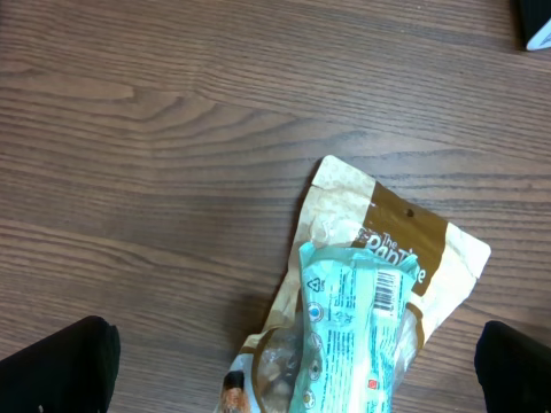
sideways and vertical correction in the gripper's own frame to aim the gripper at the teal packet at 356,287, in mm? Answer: The alignment correction needed for the teal packet at 356,287 in the end effector's frame is 43 millimeters to the right and 82 millimeters down.
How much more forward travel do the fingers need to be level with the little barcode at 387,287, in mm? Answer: 125 millimeters more.
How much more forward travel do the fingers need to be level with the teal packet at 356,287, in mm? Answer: 125 millimeters more.
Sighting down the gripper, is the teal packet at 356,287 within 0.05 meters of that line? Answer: No.
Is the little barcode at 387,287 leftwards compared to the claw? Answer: No.
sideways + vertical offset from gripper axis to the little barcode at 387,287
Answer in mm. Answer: It's 63 millimeters to the right and 81 millimeters down.
